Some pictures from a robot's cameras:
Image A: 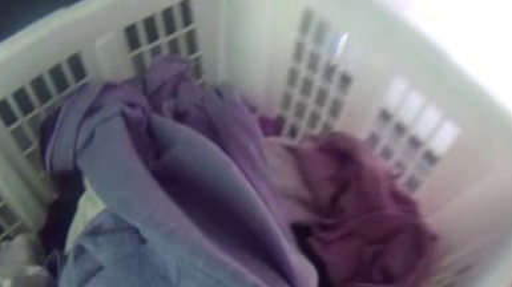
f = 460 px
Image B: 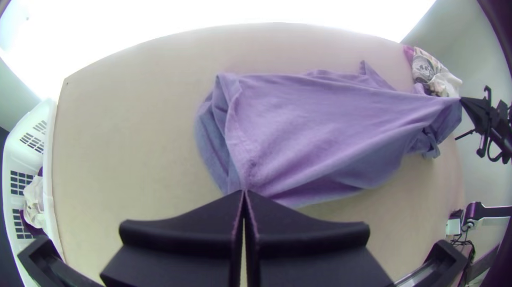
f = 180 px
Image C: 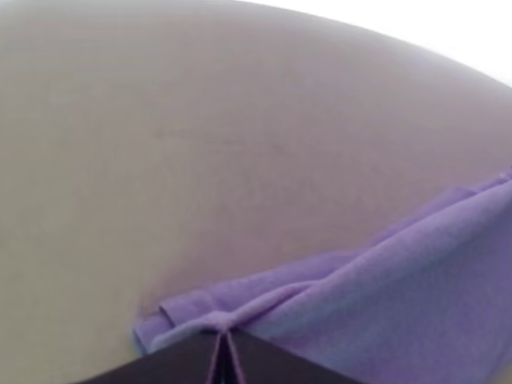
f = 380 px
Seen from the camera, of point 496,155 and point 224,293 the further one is point 496,155.
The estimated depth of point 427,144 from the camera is 322 millimetres.
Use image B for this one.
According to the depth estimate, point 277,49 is 310 millimetres from the camera.
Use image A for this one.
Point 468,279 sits 277 millimetres from the camera.
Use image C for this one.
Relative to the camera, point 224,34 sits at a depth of 268 millimetres.
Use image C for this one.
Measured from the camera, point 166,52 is 239 millimetres away.
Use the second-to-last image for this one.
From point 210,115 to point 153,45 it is 208 millimetres.
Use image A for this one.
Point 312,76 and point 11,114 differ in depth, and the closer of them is point 11,114.
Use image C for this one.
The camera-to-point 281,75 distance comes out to 273 millimetres.
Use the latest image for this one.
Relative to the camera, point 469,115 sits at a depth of 392 millimetres.
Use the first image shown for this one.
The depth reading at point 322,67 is 476 millimetres.
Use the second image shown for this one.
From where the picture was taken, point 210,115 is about 249 millimetres away.
